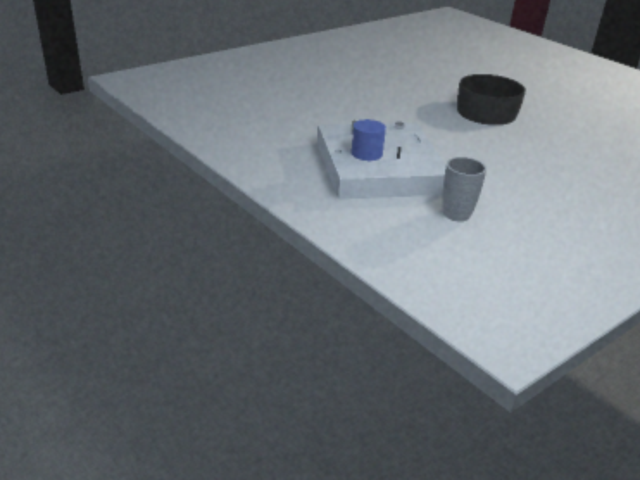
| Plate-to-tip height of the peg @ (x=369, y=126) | 0.04 meters |
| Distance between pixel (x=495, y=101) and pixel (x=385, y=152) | 0.28 meters |
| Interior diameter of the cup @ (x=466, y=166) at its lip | 0.05 meters |
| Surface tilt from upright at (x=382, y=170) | 87° |
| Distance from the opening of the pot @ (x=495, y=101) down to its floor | 0.05 meters |
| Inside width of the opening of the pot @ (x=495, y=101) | 0.11 meters |
